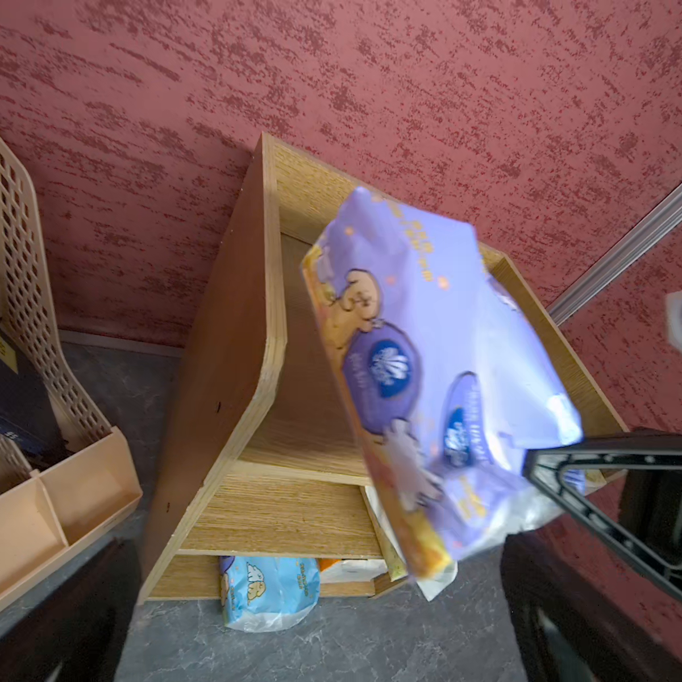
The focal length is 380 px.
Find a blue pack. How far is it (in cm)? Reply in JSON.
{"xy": [266, 588], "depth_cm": 43.3}
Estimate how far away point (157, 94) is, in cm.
40.2
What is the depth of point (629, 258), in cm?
73.7
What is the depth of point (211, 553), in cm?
33.1
